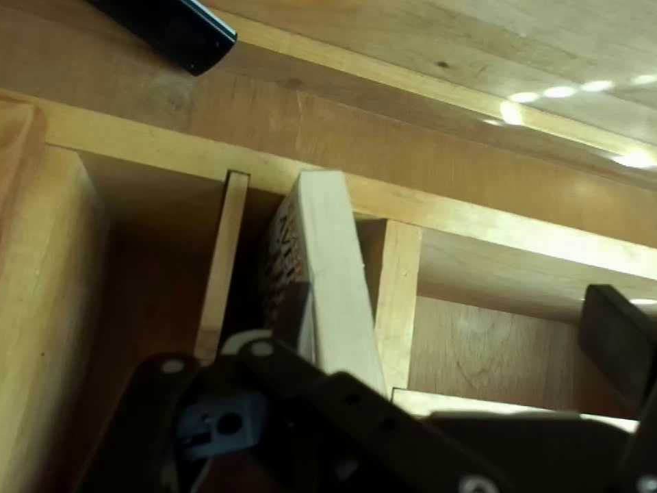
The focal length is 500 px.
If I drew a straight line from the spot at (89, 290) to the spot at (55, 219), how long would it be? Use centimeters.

8.2

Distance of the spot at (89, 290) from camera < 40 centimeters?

Yes.

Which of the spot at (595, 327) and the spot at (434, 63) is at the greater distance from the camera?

spot at (434, 63)

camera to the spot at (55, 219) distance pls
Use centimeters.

19.0

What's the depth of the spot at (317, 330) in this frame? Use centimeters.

15.8

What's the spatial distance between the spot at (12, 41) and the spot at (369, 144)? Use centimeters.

25.3

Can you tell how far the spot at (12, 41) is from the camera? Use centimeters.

34.0

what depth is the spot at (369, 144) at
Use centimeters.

39.7

